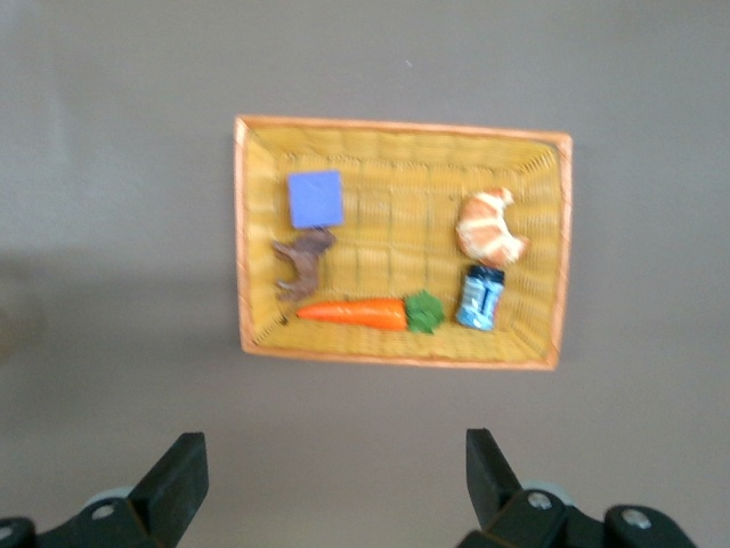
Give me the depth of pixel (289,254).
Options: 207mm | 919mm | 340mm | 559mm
559mm
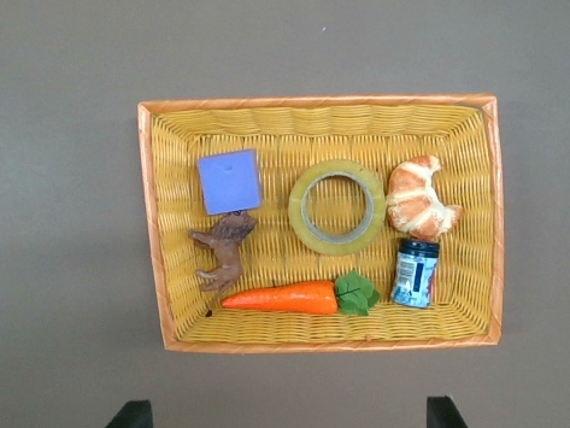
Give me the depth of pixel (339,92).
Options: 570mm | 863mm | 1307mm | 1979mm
570mm
